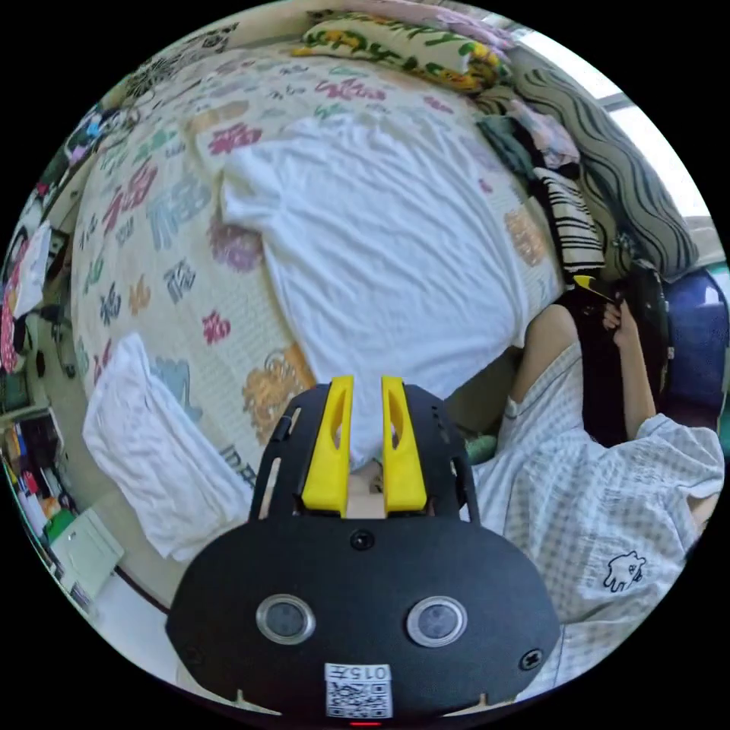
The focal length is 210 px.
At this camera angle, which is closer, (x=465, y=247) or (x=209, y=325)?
(x=209, y=325)

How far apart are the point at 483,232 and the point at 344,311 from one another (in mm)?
394

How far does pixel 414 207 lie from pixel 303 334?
34.3 cm

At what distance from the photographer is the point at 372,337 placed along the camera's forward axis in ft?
1.172

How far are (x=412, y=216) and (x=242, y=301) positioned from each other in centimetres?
36.2

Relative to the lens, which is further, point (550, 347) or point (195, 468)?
point (550, 347)

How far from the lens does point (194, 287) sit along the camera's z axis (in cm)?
28.5

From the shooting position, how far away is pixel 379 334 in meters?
0.359

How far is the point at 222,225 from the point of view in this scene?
0.283 metres

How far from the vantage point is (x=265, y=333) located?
326 millimetres

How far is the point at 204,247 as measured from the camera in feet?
0.923

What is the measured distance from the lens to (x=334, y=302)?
13.33 inches

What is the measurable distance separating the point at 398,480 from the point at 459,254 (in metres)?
0.470

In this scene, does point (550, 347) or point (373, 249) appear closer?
point (373, 249)

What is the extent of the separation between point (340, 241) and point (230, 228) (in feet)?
0.692

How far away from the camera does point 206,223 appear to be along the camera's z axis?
274mm

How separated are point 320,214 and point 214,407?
1.274 feet

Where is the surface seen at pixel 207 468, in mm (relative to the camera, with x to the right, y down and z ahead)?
(-291, 174, 295)

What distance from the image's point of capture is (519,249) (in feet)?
1.465

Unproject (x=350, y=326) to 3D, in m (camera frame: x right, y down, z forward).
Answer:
(-0.031, -0.076, 0.348)

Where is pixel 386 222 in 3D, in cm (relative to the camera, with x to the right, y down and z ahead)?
(3.2, -28.3, 34.6)
